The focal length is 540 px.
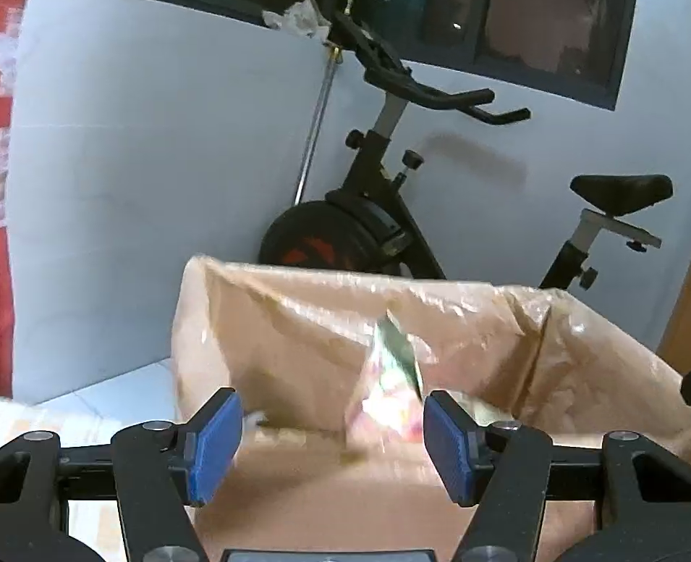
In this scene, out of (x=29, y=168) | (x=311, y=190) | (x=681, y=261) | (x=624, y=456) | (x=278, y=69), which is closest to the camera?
(x=624, y=456)

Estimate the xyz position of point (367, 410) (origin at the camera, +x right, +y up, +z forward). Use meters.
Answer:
(0.011, -0.065, 0.265)

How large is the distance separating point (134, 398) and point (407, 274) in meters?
0.785

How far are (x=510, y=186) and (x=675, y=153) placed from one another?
0.480 m

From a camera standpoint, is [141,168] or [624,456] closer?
[624,456]

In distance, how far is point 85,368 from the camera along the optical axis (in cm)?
125.3

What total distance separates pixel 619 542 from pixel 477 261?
151.9cm

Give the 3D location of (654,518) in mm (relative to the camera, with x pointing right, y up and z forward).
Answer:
(46, -35, 65)

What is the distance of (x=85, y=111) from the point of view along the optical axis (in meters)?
1.022

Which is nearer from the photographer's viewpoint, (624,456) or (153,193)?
(624,456)

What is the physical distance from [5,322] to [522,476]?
0.829 metres

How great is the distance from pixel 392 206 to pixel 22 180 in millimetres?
885

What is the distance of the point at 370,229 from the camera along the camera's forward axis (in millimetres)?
1376

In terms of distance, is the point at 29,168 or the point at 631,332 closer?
the point at 29,168

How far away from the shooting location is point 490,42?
1.528m

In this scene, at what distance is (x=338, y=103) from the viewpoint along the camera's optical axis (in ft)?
5.627

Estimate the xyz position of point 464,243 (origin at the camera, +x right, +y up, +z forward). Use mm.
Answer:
(348, 108, 1553)

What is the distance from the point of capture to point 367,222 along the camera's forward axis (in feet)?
4.536

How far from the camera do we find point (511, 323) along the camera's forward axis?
408 mm

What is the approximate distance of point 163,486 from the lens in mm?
77

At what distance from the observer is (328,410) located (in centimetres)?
35.9

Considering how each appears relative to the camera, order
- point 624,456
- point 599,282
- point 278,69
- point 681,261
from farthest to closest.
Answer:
point 278,69 > point 599,282 > point 681,261 > point 624,456

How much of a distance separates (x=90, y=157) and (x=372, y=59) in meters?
0.694
